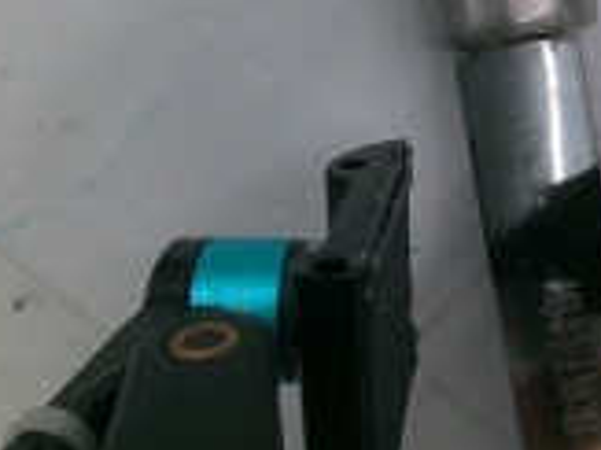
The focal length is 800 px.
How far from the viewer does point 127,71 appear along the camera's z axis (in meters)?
0.120

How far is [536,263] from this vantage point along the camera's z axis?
9.1 centimetres

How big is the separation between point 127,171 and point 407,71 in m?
0.043

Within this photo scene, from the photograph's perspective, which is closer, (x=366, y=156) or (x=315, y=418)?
(x=315, y=418)

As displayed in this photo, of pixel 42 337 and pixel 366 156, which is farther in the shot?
pixel 42 337

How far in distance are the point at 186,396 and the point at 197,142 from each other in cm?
6.1

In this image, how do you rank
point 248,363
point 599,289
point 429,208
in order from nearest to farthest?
point 248,363
point 599,289
point 429,208

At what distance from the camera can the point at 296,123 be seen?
118 mm

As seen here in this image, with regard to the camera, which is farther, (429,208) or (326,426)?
(429,208)

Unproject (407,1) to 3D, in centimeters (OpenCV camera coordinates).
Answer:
(1.5, -3.2, 11.1)

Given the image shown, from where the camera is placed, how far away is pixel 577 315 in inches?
3.53

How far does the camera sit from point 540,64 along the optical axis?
0.326ft

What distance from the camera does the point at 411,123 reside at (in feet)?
0.376

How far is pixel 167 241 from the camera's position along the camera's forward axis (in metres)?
0.125

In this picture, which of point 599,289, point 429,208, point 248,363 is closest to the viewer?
point 248,363

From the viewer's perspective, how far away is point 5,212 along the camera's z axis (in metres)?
0.128

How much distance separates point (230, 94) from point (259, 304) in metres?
0.048

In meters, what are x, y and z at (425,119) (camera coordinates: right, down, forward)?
(0.018, -0.015, 0.114)

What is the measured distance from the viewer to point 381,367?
0.250 ft

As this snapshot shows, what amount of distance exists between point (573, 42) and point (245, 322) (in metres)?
0.058

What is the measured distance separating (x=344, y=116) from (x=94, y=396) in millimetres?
57

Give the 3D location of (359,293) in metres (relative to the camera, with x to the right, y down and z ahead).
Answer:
(0.005, 0.006, 0.070)

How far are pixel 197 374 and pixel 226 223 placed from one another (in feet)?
0.184
